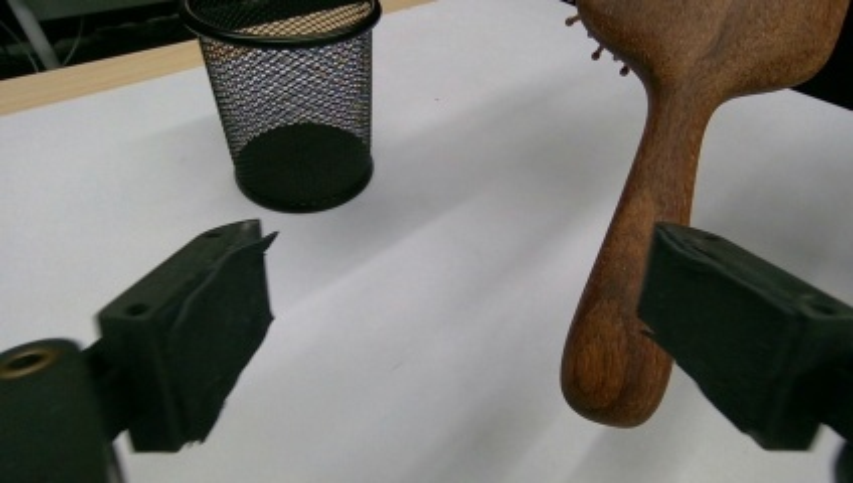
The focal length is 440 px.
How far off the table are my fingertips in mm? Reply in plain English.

To bring its tips level with the table, the hand must descend 87mm.

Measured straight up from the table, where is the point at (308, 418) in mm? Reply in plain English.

Relative to the table, the height of the point at (308, 418) is 0mm.

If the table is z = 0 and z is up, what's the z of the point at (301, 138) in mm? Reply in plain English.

The point at (301, 138) is 46mm above the table.

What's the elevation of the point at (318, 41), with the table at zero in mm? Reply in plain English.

Measured up from the table, the point at (318, 41) is at 94mm.

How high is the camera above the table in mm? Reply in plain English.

The camera is 174mm above the table.

